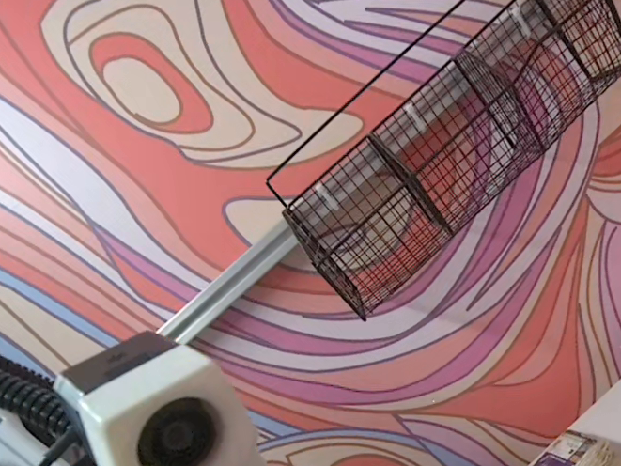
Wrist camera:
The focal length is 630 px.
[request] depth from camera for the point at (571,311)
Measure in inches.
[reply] 28
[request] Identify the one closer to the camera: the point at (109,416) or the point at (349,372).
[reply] point at (109,416)
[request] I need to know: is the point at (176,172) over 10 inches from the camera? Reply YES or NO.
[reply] YES
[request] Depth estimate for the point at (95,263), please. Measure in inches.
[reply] 30
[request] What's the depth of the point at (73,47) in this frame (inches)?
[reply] 30
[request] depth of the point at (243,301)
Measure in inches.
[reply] 30
